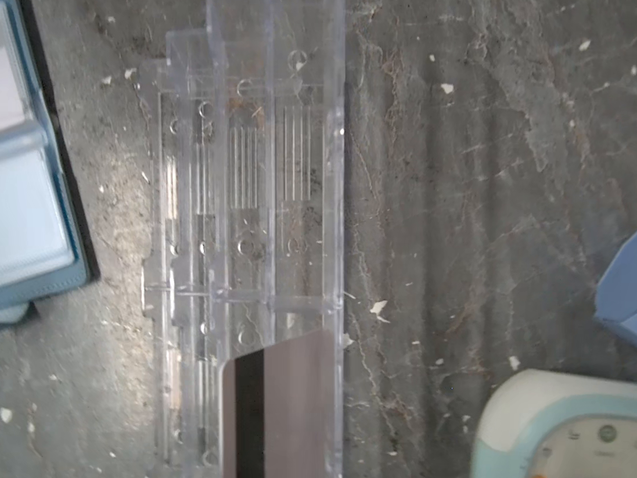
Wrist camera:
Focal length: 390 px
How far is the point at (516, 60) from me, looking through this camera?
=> 206 mm
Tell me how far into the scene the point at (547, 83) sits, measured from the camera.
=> 205 mm
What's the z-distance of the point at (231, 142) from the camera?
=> 216 mm
